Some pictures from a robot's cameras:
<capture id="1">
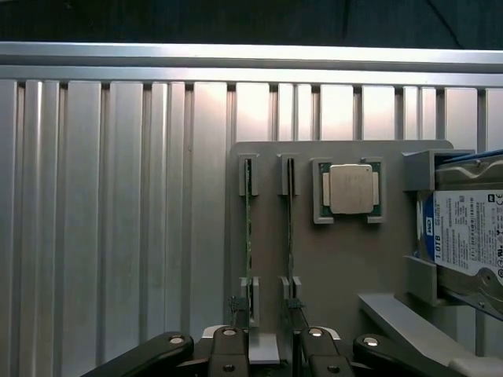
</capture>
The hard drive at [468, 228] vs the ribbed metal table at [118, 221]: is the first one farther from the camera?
No
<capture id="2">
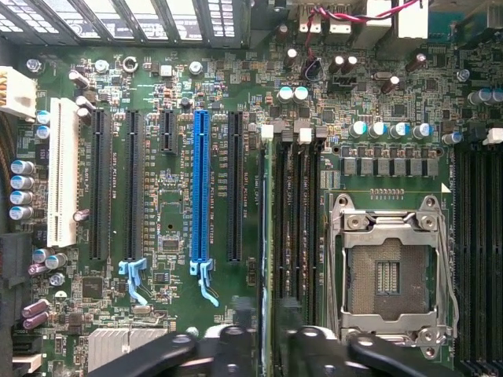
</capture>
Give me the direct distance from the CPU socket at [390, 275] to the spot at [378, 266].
Just about 1.1 cm.
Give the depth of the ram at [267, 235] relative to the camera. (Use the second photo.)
The depth is 18.9 cm.
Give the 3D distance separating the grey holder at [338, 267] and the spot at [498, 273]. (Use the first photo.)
About 12.0 cm, straight-line.
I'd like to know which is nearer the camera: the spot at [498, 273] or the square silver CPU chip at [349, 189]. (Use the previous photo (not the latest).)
The spot at [498, 273], by the look of it.
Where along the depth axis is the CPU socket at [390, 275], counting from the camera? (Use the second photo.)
It's 19.6 cm away.
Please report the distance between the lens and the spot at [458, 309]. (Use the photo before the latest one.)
Maybe 28.8 cm.
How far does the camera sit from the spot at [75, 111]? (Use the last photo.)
Roughly 18.7 cm.
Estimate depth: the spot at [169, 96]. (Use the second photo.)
About 19.5 cm.
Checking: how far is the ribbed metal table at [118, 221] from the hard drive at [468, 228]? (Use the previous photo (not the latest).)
That's roughly 28.5 cm.
